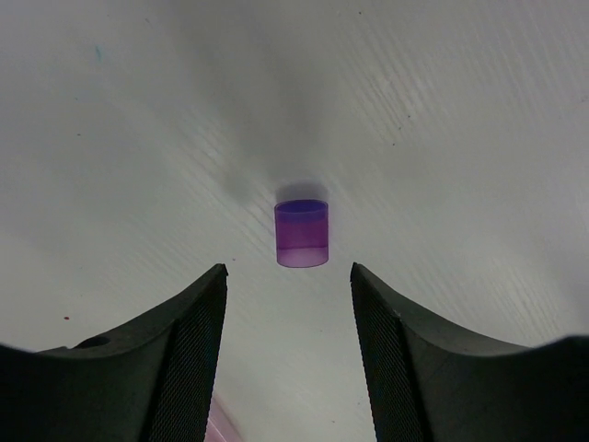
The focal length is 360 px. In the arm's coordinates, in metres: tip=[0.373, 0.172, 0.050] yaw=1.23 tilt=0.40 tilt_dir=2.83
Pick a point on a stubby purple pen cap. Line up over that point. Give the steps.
Stubby purple pen cap: at (301, 220)
Going straight down, the gripper lands at: (289, 238)
Error right in the picture ≈ 0.006 m
Error up in the picture ≈ 0.008 m
Picture right, in the arm's axes = (cos(yaw), sin(yaw)) = (cos(1.23), sin(1.23)) = (0.334, 0.942)
Picture up, in the arm's axes = (-sin(yaw), cos(yaw)) = (-0.942, 0.334)
Move = error right * picture right + error up * picture up = 0.006 * (0.334, 0.942) + 0.008 * (-0.942, 0.334) = (-0.006, 0.008) m
Target = tip + move = (0.373, 0.172) + (-0.006, 0.008) = (0.367, 0.180) m
Length of the move = sqrt((-0.006)^2 + 0.008^2) = 0.010 m
Lined up to begin with (within 0.02 m)? 0.010 < 0.02, so yes
